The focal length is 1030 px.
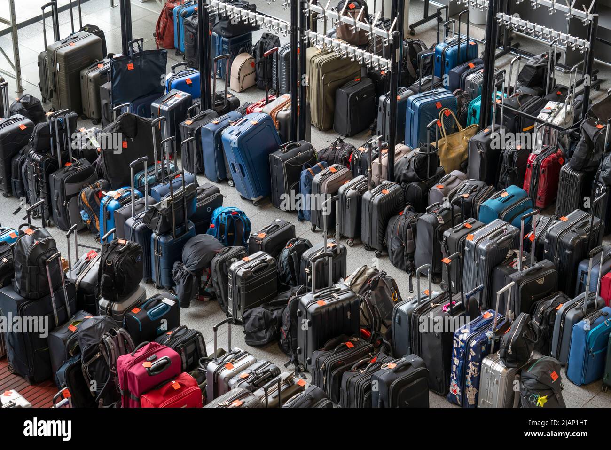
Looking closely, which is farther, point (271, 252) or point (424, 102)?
point (424, 102)

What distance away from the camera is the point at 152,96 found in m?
12.0

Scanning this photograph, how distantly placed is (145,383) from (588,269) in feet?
12.3

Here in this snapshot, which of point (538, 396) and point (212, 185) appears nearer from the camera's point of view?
point (538, 396)

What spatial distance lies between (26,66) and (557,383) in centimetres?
896

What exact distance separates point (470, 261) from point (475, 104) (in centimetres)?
272

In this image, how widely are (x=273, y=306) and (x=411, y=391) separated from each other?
69.3 inches

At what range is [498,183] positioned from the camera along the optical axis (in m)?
10.5

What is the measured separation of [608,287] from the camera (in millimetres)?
8422

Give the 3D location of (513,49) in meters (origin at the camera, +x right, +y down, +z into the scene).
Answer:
(2.76, -2.32, 13.66)

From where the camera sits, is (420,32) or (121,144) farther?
(420,32)

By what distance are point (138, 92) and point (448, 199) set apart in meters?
4.23

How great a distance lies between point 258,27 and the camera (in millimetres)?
12828

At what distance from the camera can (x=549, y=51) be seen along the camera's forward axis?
42.6 ft

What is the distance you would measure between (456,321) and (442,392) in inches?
24.3

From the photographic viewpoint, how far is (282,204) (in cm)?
1054

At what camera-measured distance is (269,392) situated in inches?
288

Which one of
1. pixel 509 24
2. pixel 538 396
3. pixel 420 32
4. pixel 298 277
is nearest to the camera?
pixel 538 396

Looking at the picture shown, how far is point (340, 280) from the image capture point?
28.6ft

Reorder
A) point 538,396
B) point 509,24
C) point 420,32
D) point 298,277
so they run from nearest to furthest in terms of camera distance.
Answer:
point 538,396 → point 298,277 → point 509,24 → point 420,32

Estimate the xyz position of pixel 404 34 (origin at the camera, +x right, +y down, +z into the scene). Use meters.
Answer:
(1.34, -2.58, 13.97)

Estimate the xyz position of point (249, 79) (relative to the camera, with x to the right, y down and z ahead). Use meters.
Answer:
(-0.70, -1.82, 12.93)

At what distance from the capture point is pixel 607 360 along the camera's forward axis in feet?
26.5
